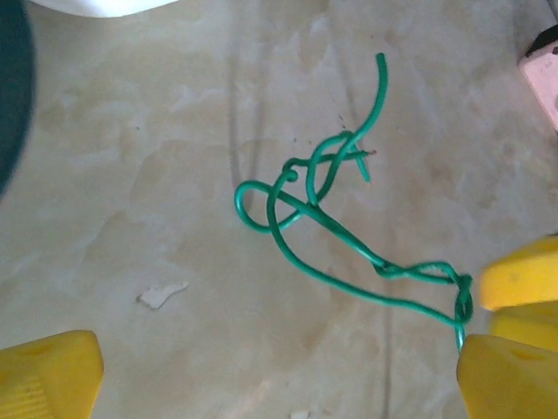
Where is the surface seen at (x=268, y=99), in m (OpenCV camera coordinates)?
(-0.004, -0.048, 0.172)

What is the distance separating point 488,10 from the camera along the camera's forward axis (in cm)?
29.9

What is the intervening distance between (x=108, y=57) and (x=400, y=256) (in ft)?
0.50

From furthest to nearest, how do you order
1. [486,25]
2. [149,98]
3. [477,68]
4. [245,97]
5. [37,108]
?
[486,25] → [477,68] → [245,97] → [149,98] → [37,108]

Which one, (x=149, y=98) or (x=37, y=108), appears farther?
(x=149, y=98)

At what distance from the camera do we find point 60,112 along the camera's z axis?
12.6 centimetres

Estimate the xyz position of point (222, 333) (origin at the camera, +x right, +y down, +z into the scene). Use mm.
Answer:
(-20, 44, 140)

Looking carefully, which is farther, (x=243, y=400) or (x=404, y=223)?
(x=404, y=223)

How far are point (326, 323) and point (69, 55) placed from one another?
138 millimetres

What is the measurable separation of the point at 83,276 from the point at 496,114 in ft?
0.90

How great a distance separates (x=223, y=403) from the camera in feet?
0.44

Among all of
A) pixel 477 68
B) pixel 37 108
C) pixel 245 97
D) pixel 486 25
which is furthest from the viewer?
pixel 486 25

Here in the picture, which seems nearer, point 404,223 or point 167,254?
point 167,254

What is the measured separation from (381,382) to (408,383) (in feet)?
0.06

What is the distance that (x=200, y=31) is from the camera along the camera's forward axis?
161 mm

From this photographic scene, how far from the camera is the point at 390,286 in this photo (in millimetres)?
188

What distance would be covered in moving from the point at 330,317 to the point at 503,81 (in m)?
0.23

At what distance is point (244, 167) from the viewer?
0.16 metres

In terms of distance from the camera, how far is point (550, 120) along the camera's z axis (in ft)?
1.03

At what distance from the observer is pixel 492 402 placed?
0.08 m

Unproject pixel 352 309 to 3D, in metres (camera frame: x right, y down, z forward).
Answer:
(0.032, 0.044, 0.173)

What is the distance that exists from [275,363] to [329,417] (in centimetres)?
3.3

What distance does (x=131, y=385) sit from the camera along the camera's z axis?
0.12 meters
